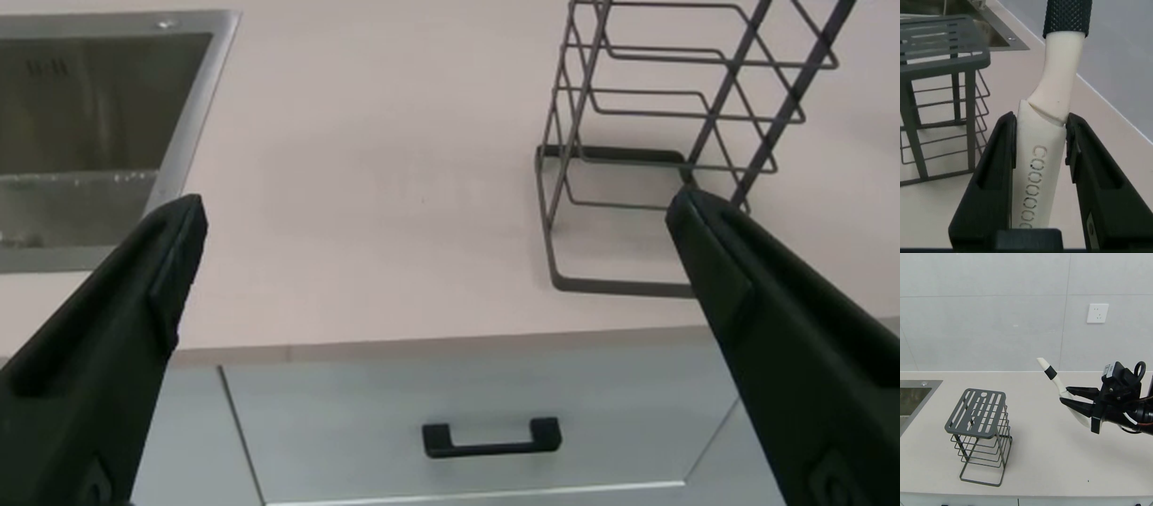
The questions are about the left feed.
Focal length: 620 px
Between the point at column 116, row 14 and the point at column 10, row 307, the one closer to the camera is the point at column 10, row 307.
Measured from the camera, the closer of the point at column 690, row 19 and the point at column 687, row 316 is the point at column 687, row 316.
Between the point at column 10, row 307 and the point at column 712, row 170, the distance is 53.1 cm.
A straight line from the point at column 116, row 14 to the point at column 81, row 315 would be 78.5 cm long.
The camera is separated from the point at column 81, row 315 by 8.9 cm.
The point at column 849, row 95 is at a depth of 63.5 cm.
